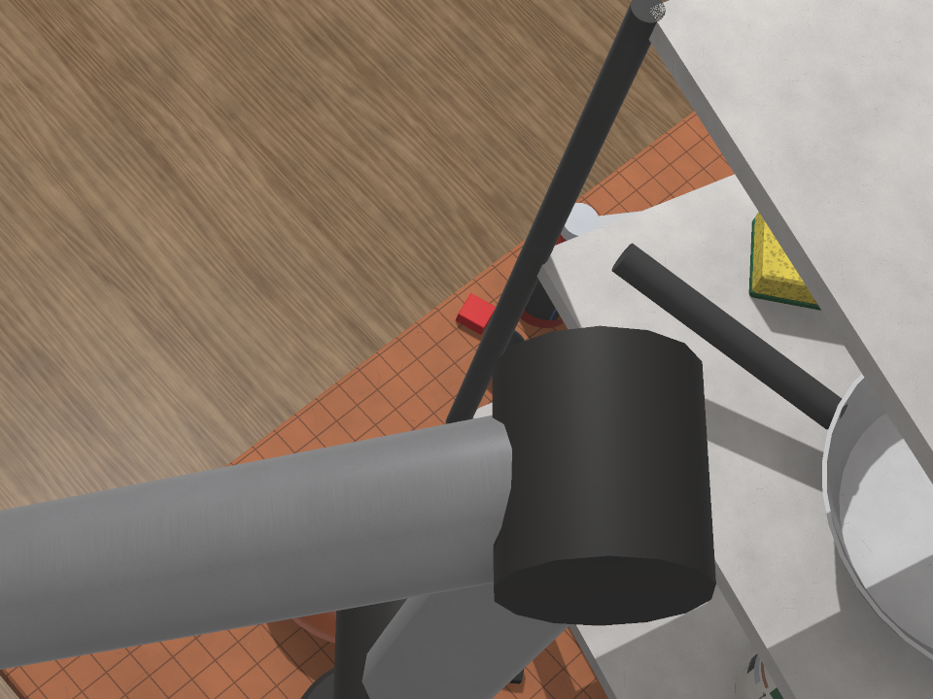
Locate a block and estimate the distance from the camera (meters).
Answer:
(475, 314), 1.489 meters

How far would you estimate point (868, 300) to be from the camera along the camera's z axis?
0.902m

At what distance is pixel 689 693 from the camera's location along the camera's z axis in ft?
4.525

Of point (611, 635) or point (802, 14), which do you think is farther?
point (611, 635)

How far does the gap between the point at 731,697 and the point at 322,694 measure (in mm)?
318

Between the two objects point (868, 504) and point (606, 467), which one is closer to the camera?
point (606, 467)

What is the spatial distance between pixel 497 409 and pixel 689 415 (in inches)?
3.49

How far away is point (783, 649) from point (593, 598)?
335mm

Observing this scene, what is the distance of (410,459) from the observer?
32.26 inches

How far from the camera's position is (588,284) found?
1.197 meters

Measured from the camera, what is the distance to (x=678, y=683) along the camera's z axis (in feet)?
4.531

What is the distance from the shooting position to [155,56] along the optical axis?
2546 mm

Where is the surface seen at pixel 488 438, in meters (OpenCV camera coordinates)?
(0.010, 0.040, 0.816)

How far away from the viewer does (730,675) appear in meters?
1.392

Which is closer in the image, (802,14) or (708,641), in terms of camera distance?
(802,14)

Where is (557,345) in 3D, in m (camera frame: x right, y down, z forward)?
(0.041, -0.002, 0.810)

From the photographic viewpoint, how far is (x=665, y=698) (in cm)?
137.4

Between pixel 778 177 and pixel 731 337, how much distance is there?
0.223 metres
